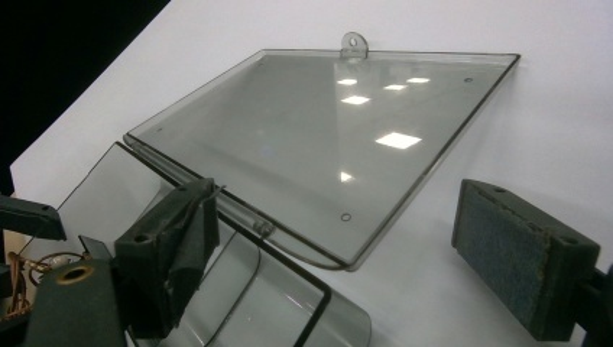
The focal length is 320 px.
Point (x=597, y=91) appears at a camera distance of 12.2 cm.
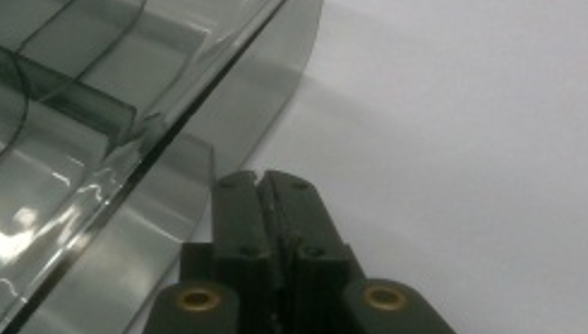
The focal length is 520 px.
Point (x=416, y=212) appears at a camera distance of 14.9 cm.
